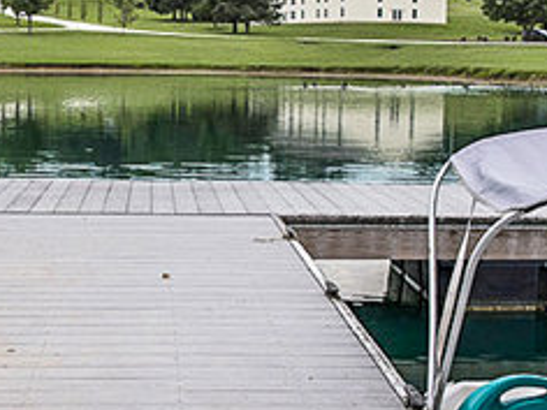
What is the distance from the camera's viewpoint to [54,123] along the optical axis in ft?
111

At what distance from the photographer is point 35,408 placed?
20.3ft

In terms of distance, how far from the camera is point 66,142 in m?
28.8

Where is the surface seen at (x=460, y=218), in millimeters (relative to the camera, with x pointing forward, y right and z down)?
(12374, 1889, 141)

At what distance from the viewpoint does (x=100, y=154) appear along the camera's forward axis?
26.2 m

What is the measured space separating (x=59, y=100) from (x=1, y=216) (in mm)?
31770

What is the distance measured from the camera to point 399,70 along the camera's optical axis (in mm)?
65661

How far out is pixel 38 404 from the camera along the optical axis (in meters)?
6.28

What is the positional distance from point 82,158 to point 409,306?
12975 millimetres

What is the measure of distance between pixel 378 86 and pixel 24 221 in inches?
1755

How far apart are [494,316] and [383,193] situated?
2005 millimetres

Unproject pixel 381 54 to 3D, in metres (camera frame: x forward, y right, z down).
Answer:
(73.40, 6.49, -9.13)

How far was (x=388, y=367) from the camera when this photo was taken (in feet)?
23.1

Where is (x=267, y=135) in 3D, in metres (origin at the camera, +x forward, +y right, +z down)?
(31.32, -0.16, -1.81)

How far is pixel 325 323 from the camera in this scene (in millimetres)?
8197

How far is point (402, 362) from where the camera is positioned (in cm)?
1138

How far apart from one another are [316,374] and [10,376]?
1752 millimetres

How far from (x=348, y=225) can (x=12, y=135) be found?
19.5 metres
